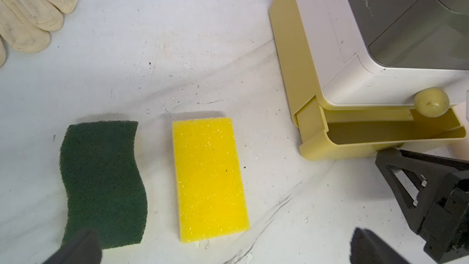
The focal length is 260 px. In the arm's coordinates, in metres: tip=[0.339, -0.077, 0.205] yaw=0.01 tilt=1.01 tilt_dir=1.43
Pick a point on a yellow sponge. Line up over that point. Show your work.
Yellow sponge: at (212, 207)
Spot straight below the gripper: (186, 251)
Offset right in the picture ≈ 0.021 m
Offset up in the picture ≈ 0.035 m
Picture right, in the arm's axes = (cos(yaw), sin(yaw)) = (cos(0.01), sin(0.01)) = (1.000, 0.010)
Picture up, in the arm's axes = (-sin(yaw), cos(yaw)) = (-0.010, 1.000)
Move = offset right * picture right + offset up * picture up = 0.021 * (1.000, 0.010) + 0.035 * (-0.010, 1.000) = (0.021, 0.035) m
Target = tip + move = (0.339, -0.077) + (0.021, 0.035) = (0.360, -0.042) m
Length of the move = sqrt(0.021^2 + 0.035^2) = 0.041 m
Lined up before moving (within 0.02 m)? 0.041 >= 0.02, so no
